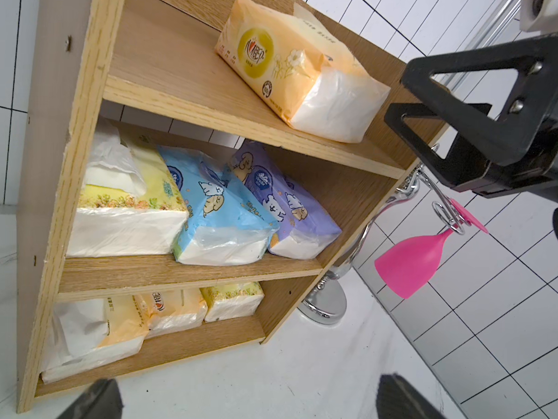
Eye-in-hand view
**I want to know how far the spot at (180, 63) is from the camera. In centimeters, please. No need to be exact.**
The depth is 20 centimeters.

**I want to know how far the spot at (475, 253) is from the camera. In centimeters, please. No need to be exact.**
The depth is 73 centimeters.

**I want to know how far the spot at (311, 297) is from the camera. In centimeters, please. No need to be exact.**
The depth is 61 centimeters.

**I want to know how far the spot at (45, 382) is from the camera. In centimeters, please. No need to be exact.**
The depth is 27 centimeters.

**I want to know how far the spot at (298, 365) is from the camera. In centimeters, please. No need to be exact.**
The depth is 50 centimeters.

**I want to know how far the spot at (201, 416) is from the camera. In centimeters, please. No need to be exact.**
The depth is 36 centimeters.

